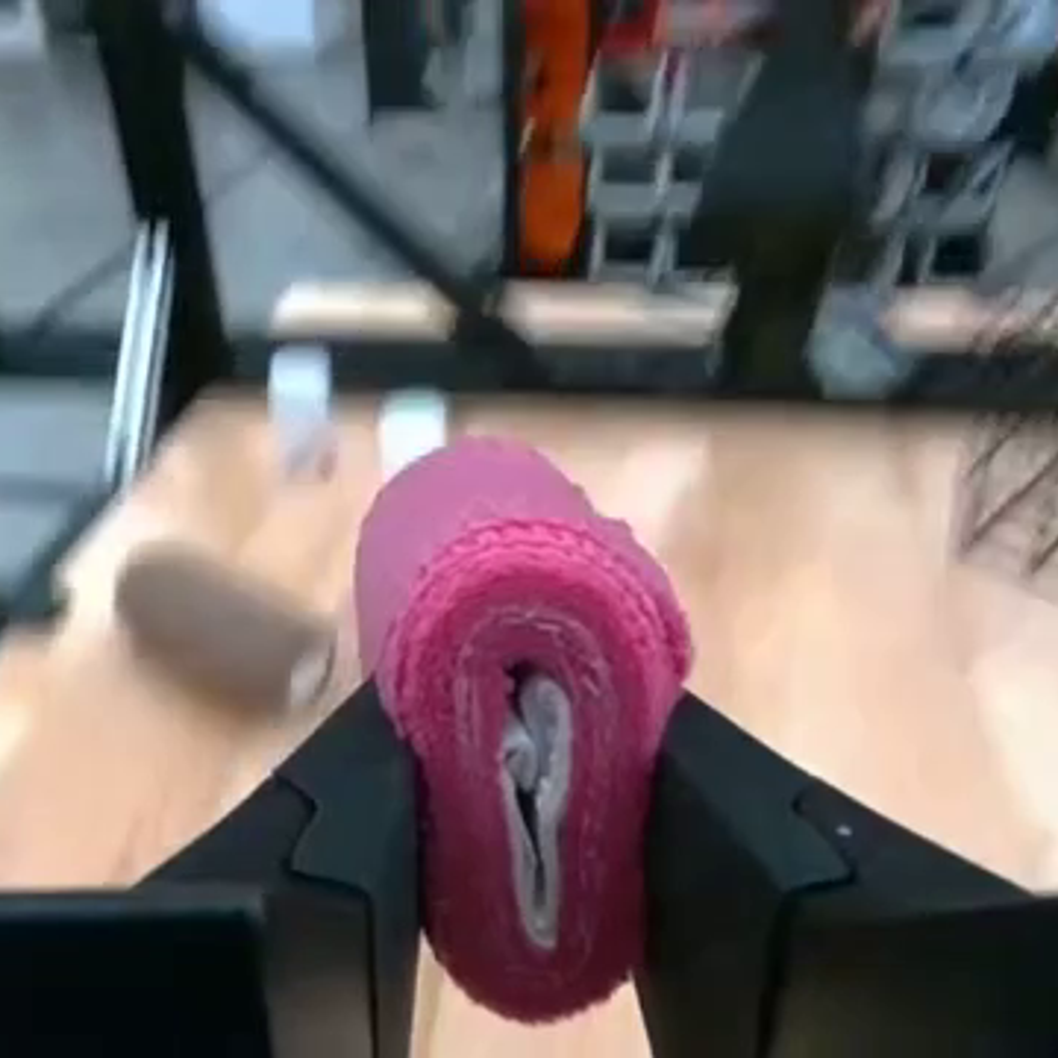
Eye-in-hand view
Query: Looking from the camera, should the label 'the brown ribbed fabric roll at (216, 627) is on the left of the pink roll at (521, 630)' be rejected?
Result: no
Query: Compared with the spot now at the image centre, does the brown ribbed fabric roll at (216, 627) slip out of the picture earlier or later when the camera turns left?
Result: later
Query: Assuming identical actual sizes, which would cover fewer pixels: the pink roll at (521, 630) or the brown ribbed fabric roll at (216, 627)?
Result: the brown ribbed fabric roll
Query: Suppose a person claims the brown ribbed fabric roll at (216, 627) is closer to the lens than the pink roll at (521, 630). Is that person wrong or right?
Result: wrong
